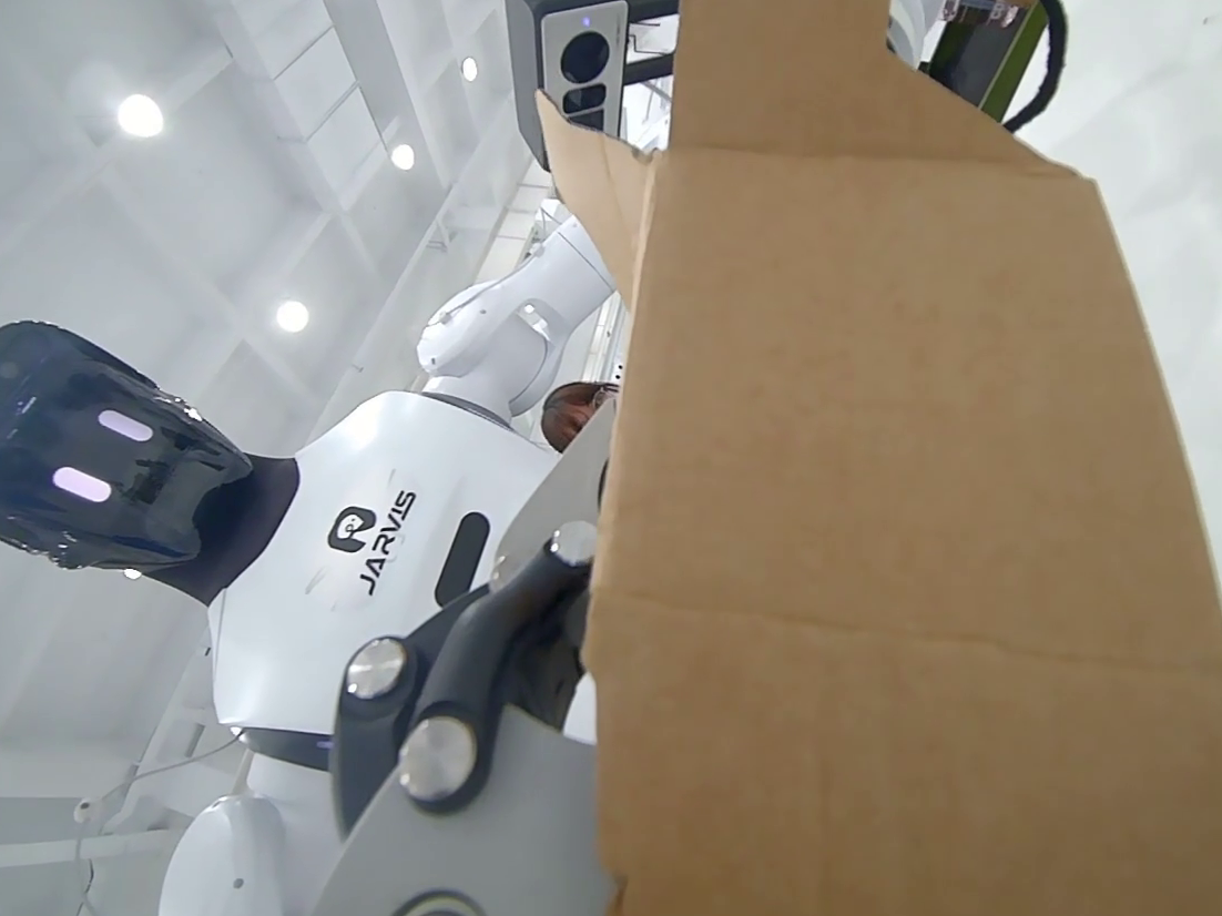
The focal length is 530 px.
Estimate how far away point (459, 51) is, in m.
5.332
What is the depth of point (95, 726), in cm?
335.5
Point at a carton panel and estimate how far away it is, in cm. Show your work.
Location: (908, 497)
Endpoints: (604, 503), (1186, 459)
Size in pixels = √((1186 − 604)² + (503 − 459)²) = 584 px
Real size ≈ 7.0 cm
Depth = focal length × real size / size in pixels = 530 × 7.0 / 584 = 6.4 cm
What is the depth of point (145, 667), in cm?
362.7
